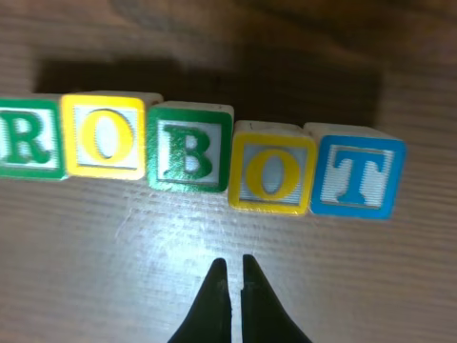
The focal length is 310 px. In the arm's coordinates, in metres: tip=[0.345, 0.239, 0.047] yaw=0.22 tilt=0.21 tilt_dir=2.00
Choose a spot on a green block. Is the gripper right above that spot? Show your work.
Green block: at (20, 120)
Going straight down, the gripper lands at: (230, 216)
Offset right in the picture ≈ -0.074 m
Offset up in the picture ≈ 0.047 m
Picture right, in the arm's axes = (cos(yaw), sin(yaw)) = (cos(0.22), sin(0.22)) = (0.976, 0.218)
Picture up, in the arm's axes = (-sin(yaw), cos(yaw)) = (-0.218, 0.976)
Move = offset right × picture right + offset up × picture up = -0.074 × (0.976, 0.218) + 0.047 × (-0.218, 0.976) = (-0.082, 0.030) m
New position = tip + move = (0.345, 0.239) + (-0.082, 0.030) = (0.263, 0.269) m
Length of the move = √((-0.082)² + 0.030²) = 0.087 m
Lined up (within 0.02 m)? 0.087 ≥ 0.02, so no
